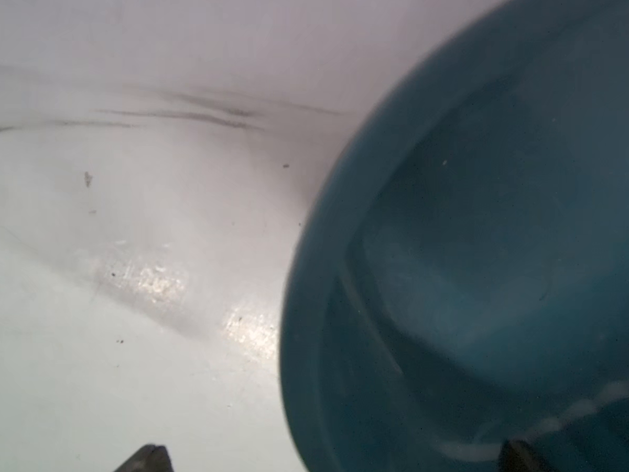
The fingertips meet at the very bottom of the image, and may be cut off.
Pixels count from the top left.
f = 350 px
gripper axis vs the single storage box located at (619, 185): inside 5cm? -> No.
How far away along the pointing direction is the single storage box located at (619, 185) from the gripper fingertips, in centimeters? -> 5.4cm.
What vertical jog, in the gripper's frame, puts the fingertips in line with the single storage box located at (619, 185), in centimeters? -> 5.3cm up.
